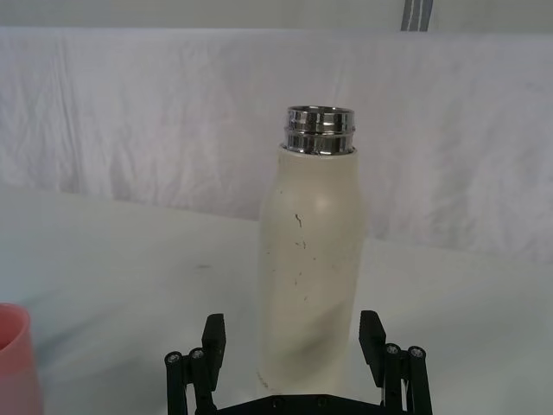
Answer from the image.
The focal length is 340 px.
* **which farther the spot at pixel [332, 79] vs the spot at pixel [189, 210]:** spot at pixel [189, 210]
* **the spot at pixel [76, 253] depth from viewpoint (m):** 0.471
* **more distant: the spot at pixel [196, 367] or the spot at pixel [503, 159]:** spot at pixel [503, 159]
* **less depth (the spot at pixel [445, 213] vs the spot at pixel [212, 364]):** spot at pixel [212, 364]
